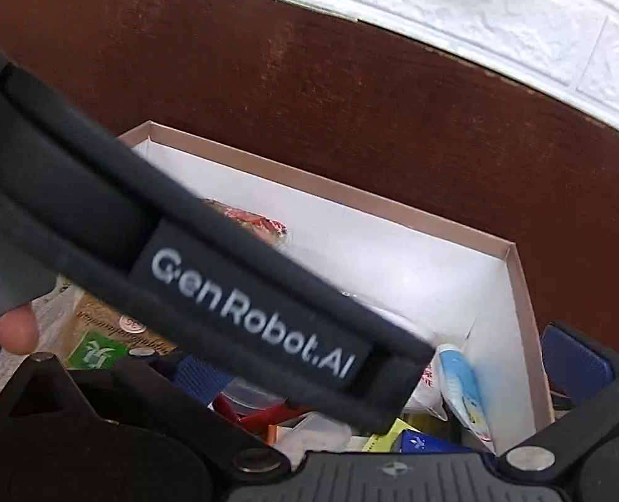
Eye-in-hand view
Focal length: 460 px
Prompt: For this image, is the surface at (x=421, y=260) less than 70 cm away from the camera? Format: JSON
Response: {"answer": true}

Prompt: what's the real distance the surface at (x=157, y=64) to the surface at (x=421, y=260)
In cm, please. Format: JSON
Response: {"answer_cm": 26.6}

Prompt: I need the actual distance from the surface at (x=482, y=204) to the surface at (x=503, y=204), not the on-screen one. In cm, please. Format: JSON
Response: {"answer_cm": 1.7}

Prompt: Is the distance from the camera to the surface at (x=446, y=215) greater than the distance to the surface at (x=525, y=88)? Format: JSON
Response: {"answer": true}

Prompt: What distance separates the surface at (x=157, y=64) from the camera (cm)? Format: JSON
Response: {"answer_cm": 34.4}

Prompt: Distance of the surface at (x=482, y=204) from the lens (cm)? Format: JSON
Response: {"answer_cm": 33.6}

